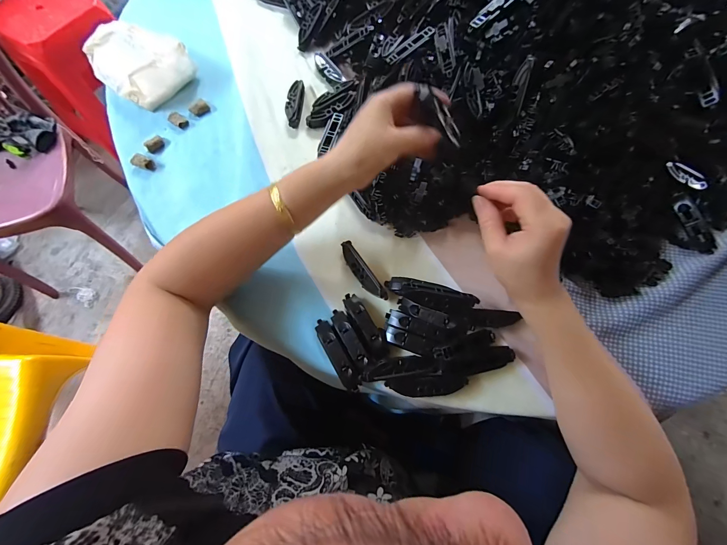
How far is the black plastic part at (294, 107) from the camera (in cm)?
45.0
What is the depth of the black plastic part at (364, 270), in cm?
36.5
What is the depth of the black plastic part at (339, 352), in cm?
33.4
